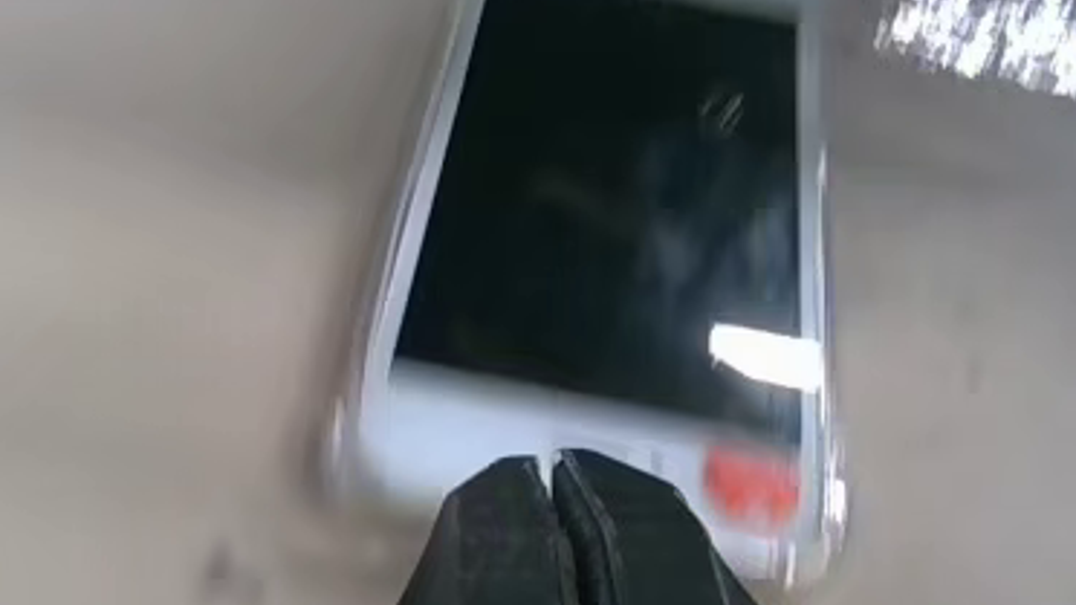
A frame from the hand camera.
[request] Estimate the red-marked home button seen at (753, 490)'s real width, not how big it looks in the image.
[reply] 1cm
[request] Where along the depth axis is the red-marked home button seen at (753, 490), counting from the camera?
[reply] 13cm
